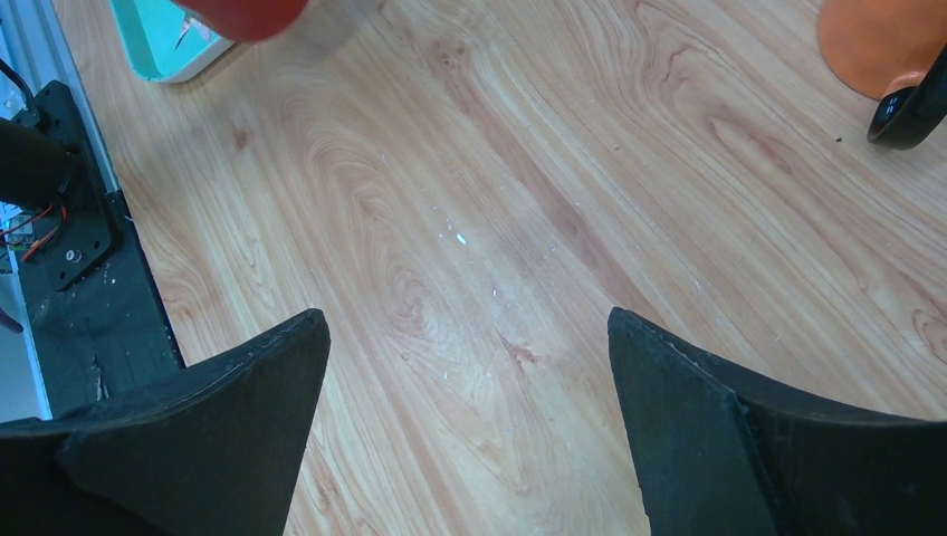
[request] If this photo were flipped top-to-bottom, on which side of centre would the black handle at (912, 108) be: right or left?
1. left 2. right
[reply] 2. right
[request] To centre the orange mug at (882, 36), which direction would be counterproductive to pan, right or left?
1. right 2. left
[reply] 2. left
